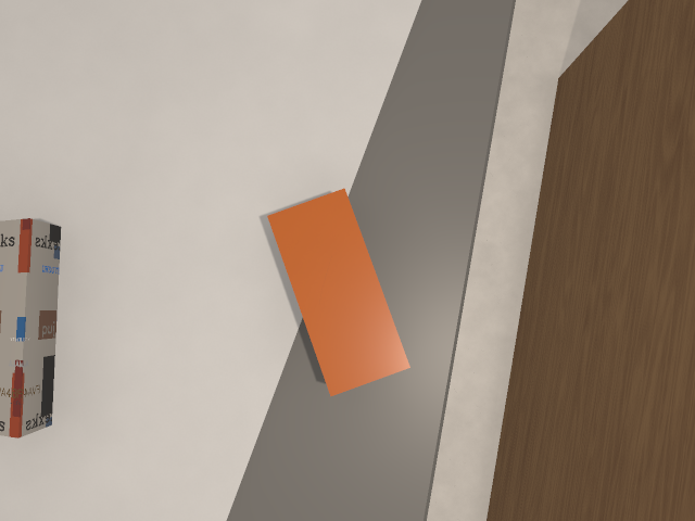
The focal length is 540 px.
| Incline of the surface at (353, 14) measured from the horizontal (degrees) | 0 deg |
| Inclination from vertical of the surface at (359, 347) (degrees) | 90 deg |
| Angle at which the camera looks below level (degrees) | 85 deg |
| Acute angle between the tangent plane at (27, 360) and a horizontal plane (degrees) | 88 deg |
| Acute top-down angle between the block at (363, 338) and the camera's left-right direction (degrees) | 70 deg |
